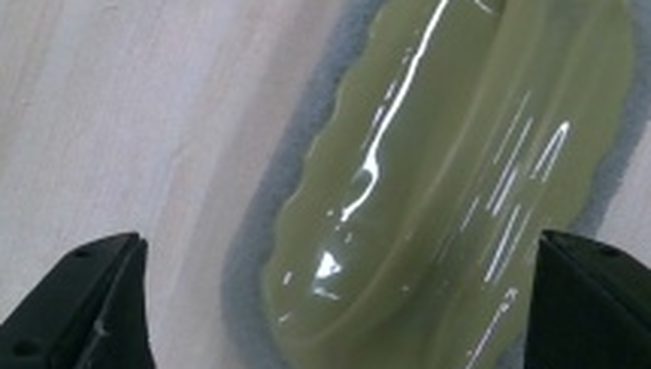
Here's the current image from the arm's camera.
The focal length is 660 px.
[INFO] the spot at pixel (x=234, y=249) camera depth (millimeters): 175
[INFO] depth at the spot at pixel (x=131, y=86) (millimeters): 175
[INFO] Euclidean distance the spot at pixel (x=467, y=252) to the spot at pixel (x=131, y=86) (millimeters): 97
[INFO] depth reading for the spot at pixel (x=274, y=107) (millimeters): 178
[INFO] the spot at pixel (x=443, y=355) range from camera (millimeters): 158
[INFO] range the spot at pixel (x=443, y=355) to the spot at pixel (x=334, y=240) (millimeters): 38
